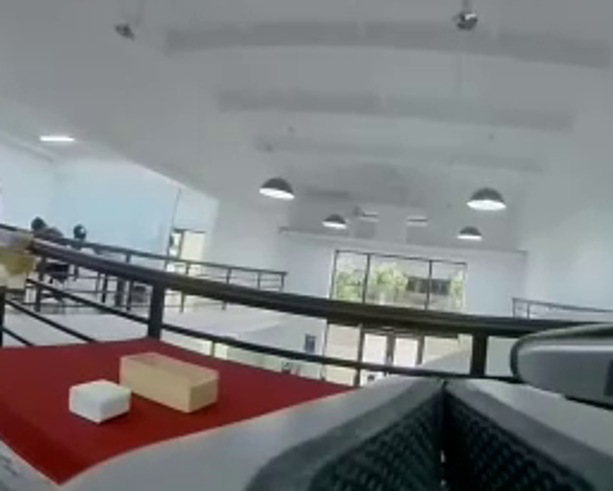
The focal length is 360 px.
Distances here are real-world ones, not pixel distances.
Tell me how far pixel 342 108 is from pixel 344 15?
5.544ft

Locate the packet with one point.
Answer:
(98,401)

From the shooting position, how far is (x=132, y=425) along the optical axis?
764 millimetres

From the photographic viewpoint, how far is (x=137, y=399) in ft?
2.976

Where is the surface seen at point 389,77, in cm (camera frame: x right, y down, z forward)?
(94.4, -209.3, 408.7)

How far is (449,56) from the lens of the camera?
3353mm

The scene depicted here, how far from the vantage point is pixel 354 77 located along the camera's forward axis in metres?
4.293

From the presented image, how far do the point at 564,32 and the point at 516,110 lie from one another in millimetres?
1568

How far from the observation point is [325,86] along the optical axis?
469.9 centimetres

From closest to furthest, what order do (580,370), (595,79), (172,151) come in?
(580,370)
(595,79)
(172,151)

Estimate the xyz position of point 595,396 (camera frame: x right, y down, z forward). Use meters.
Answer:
(0.135, 0.082, 0.134)

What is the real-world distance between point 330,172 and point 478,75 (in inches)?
142.35

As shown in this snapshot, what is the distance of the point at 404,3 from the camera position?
113.05 inches

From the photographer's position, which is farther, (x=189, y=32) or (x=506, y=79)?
(x=189, y=32)

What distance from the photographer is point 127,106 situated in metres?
4.579

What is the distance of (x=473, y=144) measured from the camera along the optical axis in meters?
4.858

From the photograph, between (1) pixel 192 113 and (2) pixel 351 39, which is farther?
(1) pixel 192 113

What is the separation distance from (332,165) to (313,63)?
2.642 metres
